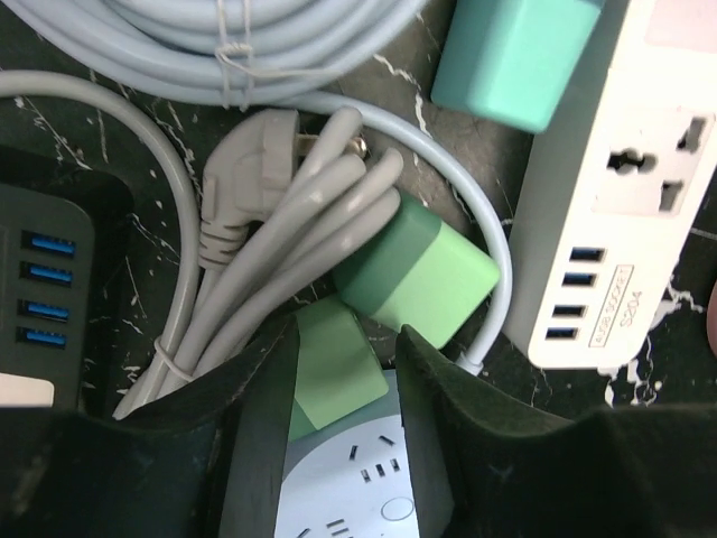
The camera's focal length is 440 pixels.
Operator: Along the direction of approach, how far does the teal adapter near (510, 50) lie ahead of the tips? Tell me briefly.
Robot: Roughly 3.1 centimeters.
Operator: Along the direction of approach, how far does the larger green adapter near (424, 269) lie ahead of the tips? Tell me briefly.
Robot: Roughly 1.2 centimeters.
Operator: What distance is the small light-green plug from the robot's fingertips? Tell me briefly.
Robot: Close to 1.5 centimeters.
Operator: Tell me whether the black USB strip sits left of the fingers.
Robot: Yes.
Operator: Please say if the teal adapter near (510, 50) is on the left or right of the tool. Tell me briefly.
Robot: My answer: right.
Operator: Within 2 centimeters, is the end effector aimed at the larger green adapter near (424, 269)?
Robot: No.
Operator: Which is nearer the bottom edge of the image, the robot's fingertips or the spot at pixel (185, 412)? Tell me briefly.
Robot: The spot at pixel (185, 412) is nearer the bottom of the image than the robot's fingertips.
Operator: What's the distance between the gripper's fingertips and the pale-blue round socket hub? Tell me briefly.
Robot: My estimate: 6.6 centimeters.
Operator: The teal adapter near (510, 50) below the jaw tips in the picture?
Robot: No.
